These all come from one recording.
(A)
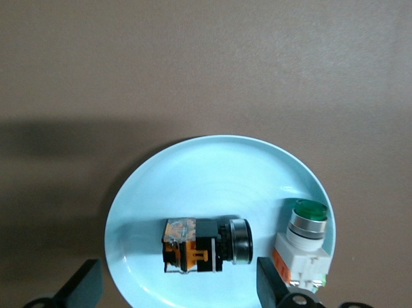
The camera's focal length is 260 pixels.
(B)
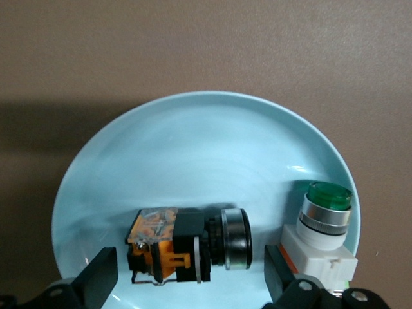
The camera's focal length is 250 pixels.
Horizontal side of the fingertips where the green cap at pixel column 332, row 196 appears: right
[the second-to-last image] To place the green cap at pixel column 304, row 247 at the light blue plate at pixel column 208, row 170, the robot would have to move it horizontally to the left in the image.
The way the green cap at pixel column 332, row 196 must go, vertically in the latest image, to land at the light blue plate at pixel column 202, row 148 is up.
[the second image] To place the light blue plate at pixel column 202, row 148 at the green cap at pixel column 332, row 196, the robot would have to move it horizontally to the right in the image.
